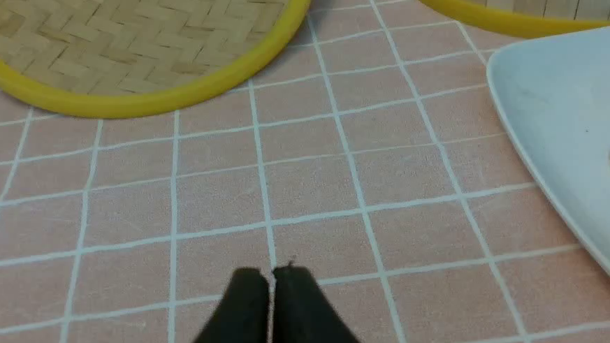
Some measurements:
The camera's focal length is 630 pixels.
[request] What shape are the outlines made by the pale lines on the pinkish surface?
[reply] Rectangles in a grid
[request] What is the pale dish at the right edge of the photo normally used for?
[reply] Holding or serving food
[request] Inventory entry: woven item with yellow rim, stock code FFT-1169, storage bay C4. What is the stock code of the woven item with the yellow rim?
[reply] The stock code of the woven item is FFT-1169.
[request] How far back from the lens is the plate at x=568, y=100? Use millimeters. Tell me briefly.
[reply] The distance between the lens and the plate at x=568, y=100 is 364mm.
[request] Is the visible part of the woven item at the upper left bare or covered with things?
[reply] Bare
